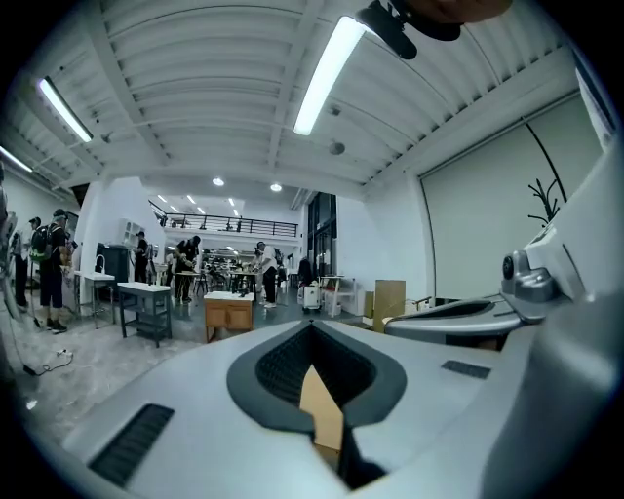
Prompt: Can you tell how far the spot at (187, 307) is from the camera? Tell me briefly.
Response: Approximately 225 cm.

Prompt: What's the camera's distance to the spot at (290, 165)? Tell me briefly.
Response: 229 cm or so.

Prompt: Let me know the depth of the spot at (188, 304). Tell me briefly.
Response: 243 cm from the camera.

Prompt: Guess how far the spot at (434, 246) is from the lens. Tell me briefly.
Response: I'd say 169 cm.

